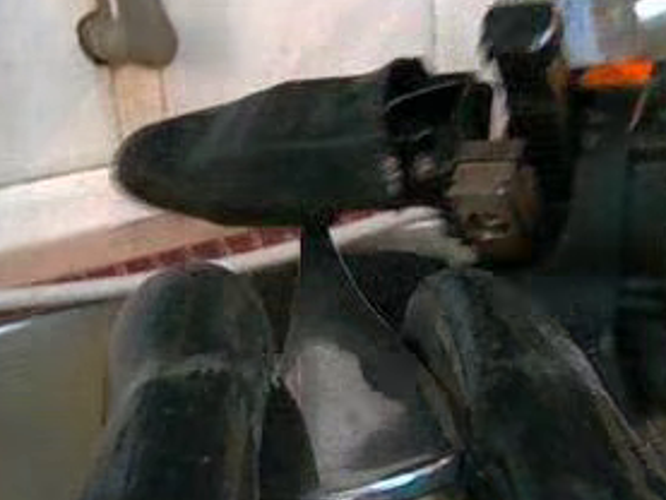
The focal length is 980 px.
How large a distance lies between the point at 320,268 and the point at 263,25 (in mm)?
488

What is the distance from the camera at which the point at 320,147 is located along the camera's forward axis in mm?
154

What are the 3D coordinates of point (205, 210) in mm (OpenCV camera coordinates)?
(-23, -7, 167)

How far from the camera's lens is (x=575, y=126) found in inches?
5.80

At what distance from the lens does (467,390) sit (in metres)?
0.083

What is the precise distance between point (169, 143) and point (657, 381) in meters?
0.091

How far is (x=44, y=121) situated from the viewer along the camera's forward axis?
0.534 m

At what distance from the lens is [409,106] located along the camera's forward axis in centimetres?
15.3

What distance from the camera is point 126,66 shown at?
548mm

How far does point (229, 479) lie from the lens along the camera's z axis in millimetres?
66

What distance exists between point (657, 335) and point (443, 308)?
0.057m

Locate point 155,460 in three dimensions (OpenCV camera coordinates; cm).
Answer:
(-1.3, 1.5, 6.6)

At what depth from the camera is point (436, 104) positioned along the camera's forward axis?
0.153 m

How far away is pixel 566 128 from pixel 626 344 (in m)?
0.034

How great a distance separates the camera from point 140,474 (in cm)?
6.5

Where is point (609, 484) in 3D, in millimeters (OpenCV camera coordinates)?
(19, 16, 67)
